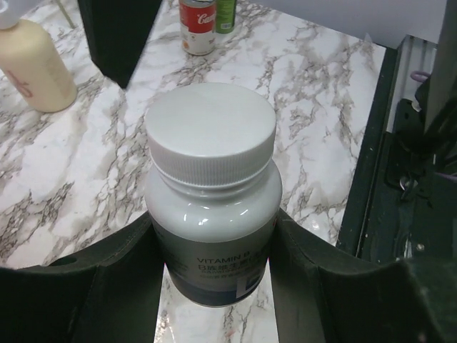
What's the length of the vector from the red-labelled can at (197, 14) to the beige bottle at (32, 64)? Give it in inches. As the crow flies, the red-labelled can at (197, 14) to the beige bottle at (32, 64) is 10.4 inches.
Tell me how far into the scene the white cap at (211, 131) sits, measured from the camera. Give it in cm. From where the picture was taken, the white cap at (211, 131) is about 7.7 centimeters away.
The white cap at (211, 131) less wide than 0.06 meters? yes
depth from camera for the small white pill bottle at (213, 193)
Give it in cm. The camera is separated from the small white pill bottle at (213, 193) by 8.1 centimeters.
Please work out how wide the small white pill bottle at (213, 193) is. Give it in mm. The physical width of the small white pill bottle at (213, 193) comes out to 47 millimeters.
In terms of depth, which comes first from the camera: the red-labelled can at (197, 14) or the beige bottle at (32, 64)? Of the red-labelled can at (197, 14) and the beige bottle at (32, 64), the lower depth value goes to the beige bottle.
